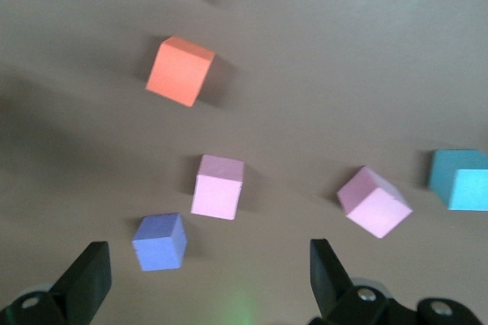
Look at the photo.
Sweeping upward from the bottom border of the picture, would the purple block at pixel (162, 242) be reached after the orange block at pixel (180, 70)?
Answer: no
The purple block at pixel (162, 242) would fall on which page of a book spread, right or left, if the image is printed mirrored?
Answer: right
If the photo were rotated a quarter turn clockwise, would the purple block at pixel (162, 242) end up nearer the top or bottom?
Answer: top
